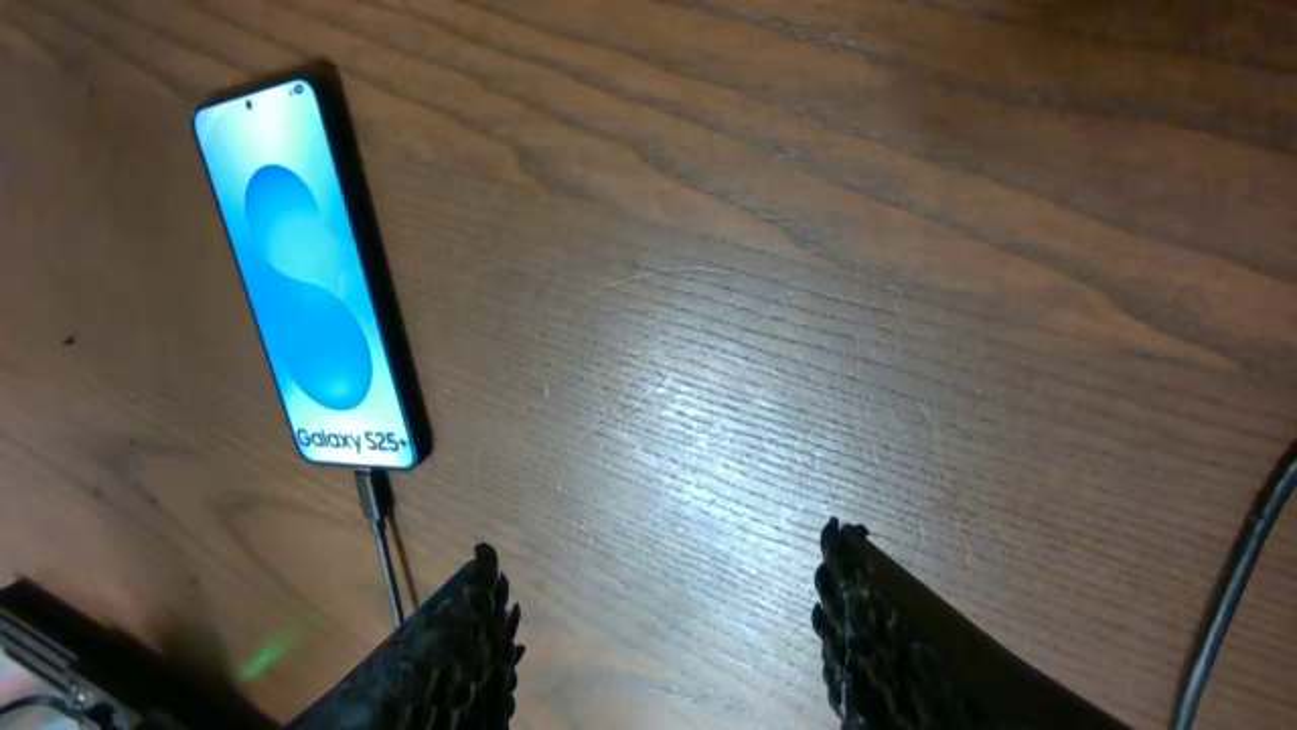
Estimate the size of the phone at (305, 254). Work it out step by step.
Physical size: about 15.5 cm
Opposite edges: (261, 84), (361, 464)
Apparent size = sqrt((361 - 261)^2 + (464 - 84)^2) = 393 px
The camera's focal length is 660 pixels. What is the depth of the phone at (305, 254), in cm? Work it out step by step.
Distance = focal length * physical size / apparent size = 660 * 15.5 / 393 = 26.0 cm
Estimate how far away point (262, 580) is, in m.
0.361
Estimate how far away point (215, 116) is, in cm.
25.4
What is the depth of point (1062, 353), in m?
0.176
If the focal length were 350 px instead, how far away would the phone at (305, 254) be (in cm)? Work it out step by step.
Distance = focal length * physical size / apparent size = 350 * 15.5 / 393 = 13.8 cm
